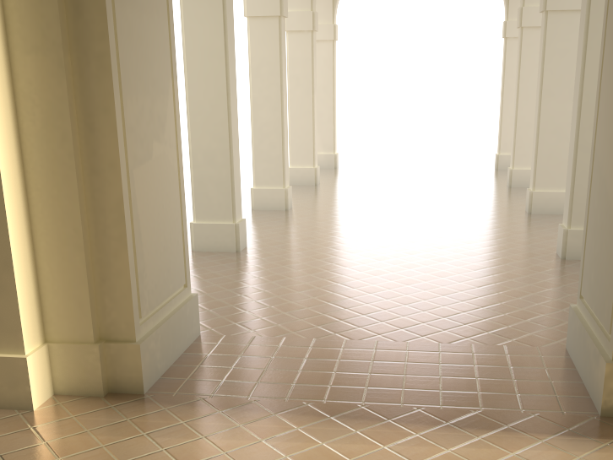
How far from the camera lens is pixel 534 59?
1708 cm

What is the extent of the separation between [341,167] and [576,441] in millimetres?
17836

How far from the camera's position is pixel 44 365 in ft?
18.8

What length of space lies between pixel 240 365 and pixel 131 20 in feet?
9.52

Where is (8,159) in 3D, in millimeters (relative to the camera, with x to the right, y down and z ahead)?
(-2102, -489, 5376)

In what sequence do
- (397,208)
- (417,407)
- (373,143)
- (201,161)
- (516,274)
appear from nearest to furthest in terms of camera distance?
(417,407)
(516,274)
(201,161)
(397,208)
(373,143)

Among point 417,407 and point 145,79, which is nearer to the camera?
point 417,407

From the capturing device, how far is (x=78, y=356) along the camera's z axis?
576 cm

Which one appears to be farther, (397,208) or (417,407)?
(397,208)

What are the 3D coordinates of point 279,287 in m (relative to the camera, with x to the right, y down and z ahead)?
(-0.33, 0.70, 8.98)

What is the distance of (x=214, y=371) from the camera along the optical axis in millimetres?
6276

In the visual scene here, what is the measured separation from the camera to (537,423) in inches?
203

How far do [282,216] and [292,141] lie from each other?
4.73 meters

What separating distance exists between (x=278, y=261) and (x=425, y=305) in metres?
2.86

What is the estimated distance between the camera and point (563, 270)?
9.60m

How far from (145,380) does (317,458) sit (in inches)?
70.8

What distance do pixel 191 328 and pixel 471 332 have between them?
8.94ft

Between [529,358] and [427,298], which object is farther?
[427,298]

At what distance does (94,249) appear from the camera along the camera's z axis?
225 inches

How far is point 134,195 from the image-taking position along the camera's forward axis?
5.81m

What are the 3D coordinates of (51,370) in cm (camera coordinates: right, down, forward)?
(-202, 111, 582)

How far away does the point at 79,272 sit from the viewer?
566cm

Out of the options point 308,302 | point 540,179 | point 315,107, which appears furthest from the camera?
point 315,107
